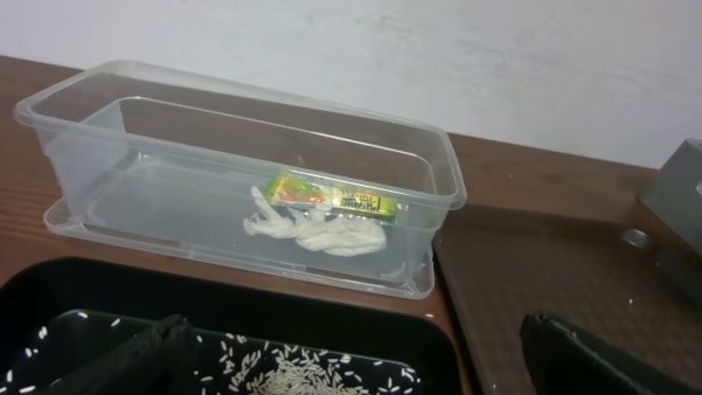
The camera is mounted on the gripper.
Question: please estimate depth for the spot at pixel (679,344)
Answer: 33 cm.

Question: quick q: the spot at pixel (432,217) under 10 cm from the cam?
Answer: No.

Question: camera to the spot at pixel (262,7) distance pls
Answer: 51 cm.

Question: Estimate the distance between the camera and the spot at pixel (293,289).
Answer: 30 cm.

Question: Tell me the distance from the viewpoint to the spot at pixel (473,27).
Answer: 53 cm.

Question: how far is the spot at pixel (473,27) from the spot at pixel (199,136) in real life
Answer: 40 cm.

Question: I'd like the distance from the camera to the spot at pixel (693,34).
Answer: 55 cm.

